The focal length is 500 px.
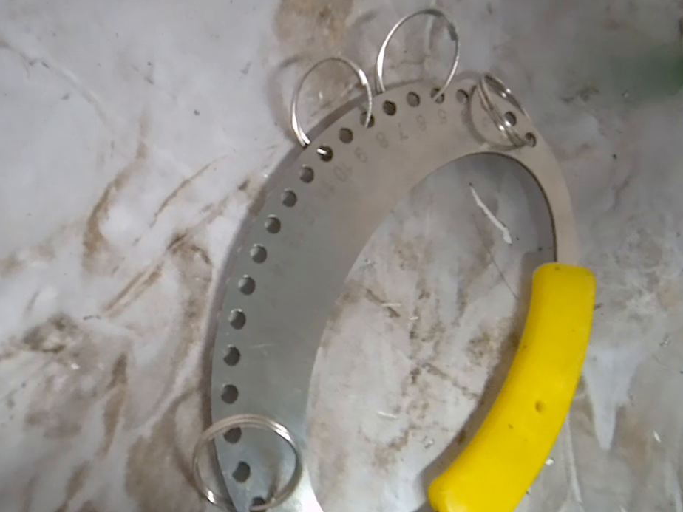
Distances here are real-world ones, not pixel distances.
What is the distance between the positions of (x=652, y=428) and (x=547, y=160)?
80 mm

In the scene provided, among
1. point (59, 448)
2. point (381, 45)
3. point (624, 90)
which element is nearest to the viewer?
point (59, 448)

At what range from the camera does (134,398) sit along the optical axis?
98 mm

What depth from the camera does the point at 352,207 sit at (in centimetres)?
13.7

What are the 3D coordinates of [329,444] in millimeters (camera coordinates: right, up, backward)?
(-3, -42, -119)

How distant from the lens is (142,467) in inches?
3.72

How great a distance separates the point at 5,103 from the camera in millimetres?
103

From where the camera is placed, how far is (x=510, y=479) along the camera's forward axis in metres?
0.135

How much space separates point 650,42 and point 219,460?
0.202m

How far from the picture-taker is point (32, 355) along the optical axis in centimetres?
9.0

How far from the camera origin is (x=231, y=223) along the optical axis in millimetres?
123

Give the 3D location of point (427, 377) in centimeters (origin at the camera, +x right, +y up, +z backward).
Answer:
(2.1, -3.1, -13.8)

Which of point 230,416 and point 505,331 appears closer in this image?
point 230,416

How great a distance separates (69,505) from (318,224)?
0.085 metres

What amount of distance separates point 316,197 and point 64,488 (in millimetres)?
88

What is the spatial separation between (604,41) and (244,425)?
17.5 centimetres

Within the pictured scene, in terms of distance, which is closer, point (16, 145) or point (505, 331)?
point (16, 145)

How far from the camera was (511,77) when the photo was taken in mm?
185

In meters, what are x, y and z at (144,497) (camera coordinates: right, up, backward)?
(-0.040, -0.048, -0.093)

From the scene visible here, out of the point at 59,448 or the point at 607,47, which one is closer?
the point at 59,448

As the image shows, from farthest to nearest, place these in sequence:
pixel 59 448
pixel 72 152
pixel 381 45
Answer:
pixel 381 45 > pixel 72 152 > pixel 59 448

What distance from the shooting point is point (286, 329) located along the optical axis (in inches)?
4.72

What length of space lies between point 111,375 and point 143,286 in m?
0.021
